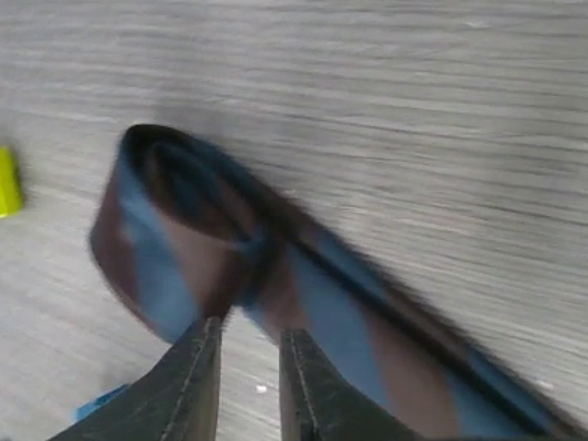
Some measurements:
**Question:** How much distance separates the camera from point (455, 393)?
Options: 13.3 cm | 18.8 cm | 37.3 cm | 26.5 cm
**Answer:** 18.8 cm

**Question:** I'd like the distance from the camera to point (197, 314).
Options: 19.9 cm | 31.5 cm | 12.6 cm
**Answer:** 19.9 cm

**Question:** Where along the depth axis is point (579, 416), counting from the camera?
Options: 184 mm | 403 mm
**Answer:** 184 mm

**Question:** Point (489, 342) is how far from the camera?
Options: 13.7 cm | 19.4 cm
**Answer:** 19.4 cm

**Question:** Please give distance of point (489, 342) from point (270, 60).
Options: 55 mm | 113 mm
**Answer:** 113 mm

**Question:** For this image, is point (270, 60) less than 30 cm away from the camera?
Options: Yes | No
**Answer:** Yes

